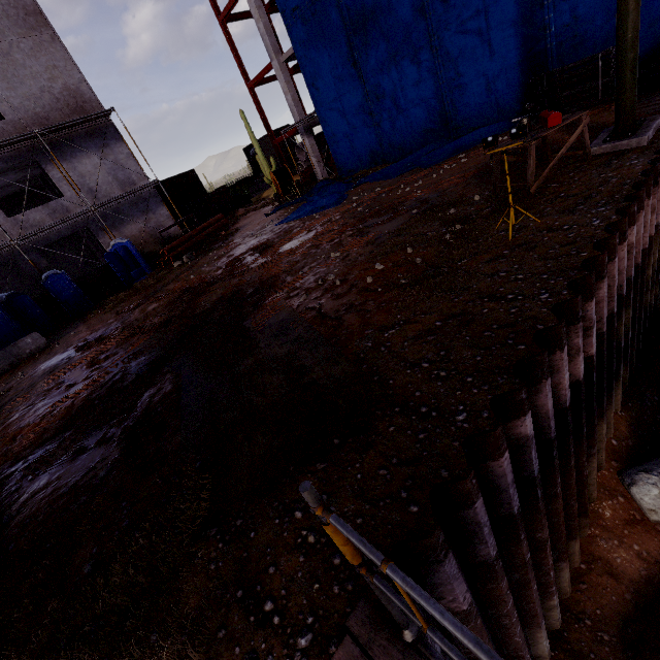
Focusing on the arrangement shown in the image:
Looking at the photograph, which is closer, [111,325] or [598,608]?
[598,608]

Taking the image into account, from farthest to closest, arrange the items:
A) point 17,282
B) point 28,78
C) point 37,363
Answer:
1. point 17,282
2. point 28,78
3. point 37,363

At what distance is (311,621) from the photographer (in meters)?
2.14

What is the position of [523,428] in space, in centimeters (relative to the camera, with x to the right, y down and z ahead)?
(185, 94, 316)

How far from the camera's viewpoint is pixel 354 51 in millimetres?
15898

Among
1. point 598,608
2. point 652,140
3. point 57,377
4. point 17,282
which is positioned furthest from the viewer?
point 17,282

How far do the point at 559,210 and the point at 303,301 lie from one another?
4749 mm

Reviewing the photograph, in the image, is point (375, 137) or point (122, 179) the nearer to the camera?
point (375, 137)

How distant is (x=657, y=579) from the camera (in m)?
5.46

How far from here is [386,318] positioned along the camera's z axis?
4.86 meters

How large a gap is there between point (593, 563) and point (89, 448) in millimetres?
8782

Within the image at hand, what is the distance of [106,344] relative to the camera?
10141 millimetres

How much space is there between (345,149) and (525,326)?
19.4 m

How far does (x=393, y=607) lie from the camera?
67.9 inches

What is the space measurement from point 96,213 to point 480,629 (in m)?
23.0

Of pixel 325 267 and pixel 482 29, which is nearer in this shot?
pixel 325 267

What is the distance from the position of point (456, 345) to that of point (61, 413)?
801 cm

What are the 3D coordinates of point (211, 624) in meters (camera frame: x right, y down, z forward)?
(-0.85, 2.11, 2.36)

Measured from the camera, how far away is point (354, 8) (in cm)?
1480

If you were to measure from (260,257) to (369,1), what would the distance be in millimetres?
12426

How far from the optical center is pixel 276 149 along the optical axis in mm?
26859

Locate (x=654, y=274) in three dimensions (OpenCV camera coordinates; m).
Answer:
(6.61, -1.13, 6.73)

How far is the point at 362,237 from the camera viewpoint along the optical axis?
8.66 meters
